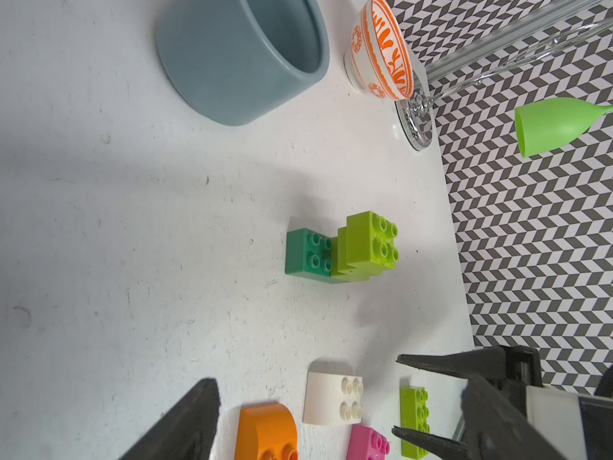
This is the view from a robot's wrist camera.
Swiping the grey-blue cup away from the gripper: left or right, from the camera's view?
left
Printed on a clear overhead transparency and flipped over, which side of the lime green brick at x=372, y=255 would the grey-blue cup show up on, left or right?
right
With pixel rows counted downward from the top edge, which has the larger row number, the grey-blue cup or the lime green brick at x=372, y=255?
the lime green brick
